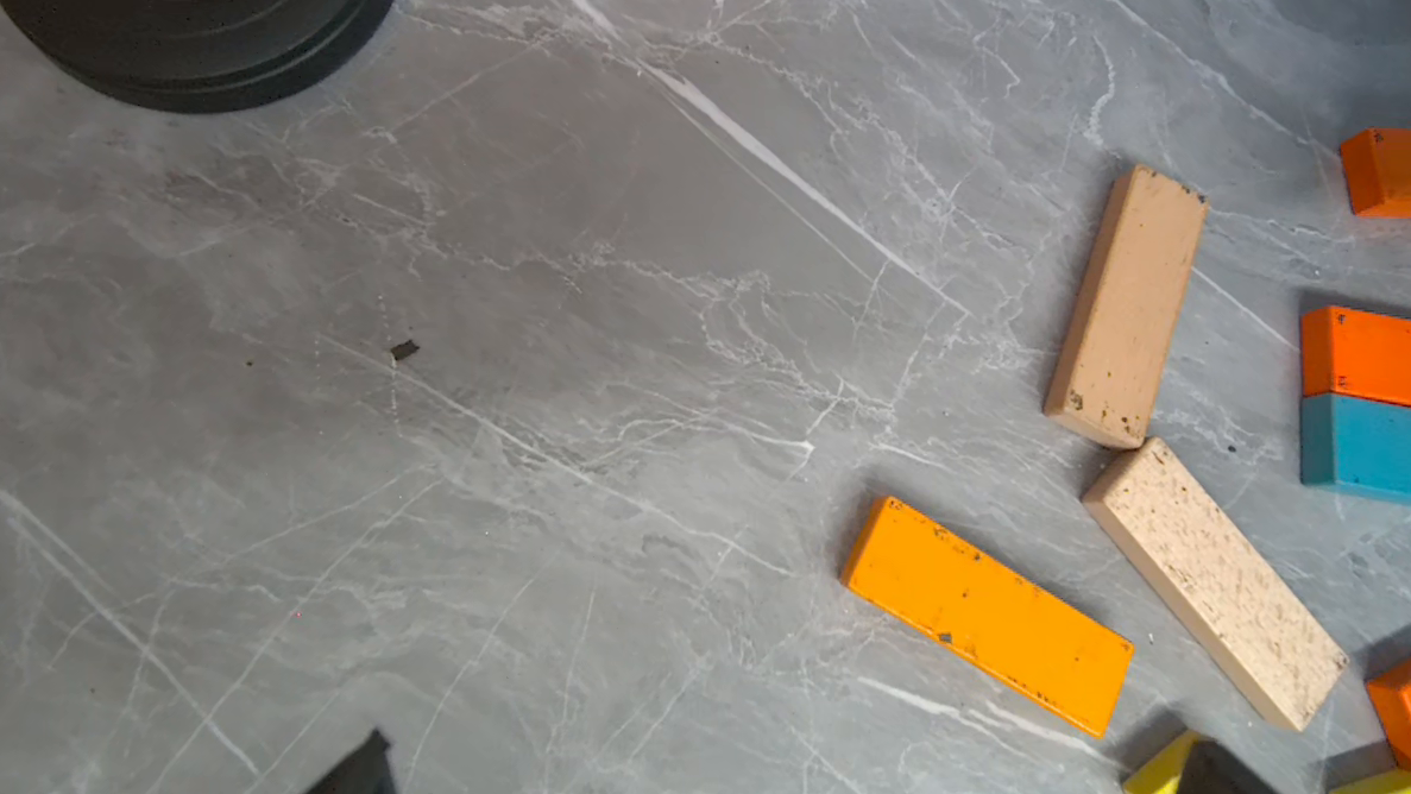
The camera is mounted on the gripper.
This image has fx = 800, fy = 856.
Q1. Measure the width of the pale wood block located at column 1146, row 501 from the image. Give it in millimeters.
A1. roughly 32 mm

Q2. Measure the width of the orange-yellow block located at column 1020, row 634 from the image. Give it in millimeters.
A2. roughly 27 mm

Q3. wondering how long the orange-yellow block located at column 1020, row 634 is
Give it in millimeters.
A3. roughly 88 mm

